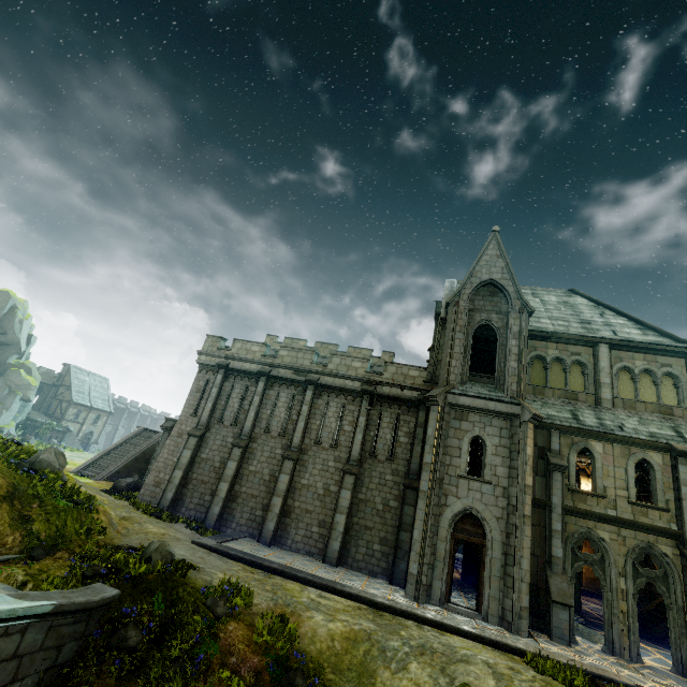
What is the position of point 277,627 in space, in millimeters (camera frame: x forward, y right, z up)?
(9586, -1842, -7923)

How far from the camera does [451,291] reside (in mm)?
24766

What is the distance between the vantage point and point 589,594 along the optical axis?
24422 mm

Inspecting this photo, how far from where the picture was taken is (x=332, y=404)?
20.4m

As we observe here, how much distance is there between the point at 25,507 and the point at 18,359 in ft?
181

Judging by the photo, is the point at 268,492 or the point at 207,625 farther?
the point at 268,492

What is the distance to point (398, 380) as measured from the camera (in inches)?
786

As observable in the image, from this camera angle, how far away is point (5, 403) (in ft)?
148

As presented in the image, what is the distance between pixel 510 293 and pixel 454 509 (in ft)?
37.5

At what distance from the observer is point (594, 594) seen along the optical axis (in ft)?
79.8

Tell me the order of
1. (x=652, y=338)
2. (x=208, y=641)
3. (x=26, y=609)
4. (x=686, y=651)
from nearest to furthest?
(x=26, y=609), (x=208, y=641), (x=686, y=651), (x=652, y=338)

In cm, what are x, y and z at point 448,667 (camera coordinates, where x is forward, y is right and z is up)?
(910, 277, -858)

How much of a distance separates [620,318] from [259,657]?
2483 centimetres

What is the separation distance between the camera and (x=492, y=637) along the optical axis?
11570 millimetres

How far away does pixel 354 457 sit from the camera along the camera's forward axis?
18625mm

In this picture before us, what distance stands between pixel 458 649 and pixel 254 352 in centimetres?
1758

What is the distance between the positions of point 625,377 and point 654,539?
12612 mm

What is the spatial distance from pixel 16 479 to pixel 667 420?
1055 inches

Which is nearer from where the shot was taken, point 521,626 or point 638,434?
point 521,626

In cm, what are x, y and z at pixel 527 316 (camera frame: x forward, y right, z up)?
(1817, 974, 145)

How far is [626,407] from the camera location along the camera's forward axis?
1761 cm

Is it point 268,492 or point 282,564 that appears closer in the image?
point 282,564

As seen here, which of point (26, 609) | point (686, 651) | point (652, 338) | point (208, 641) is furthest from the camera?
point (652, 338)
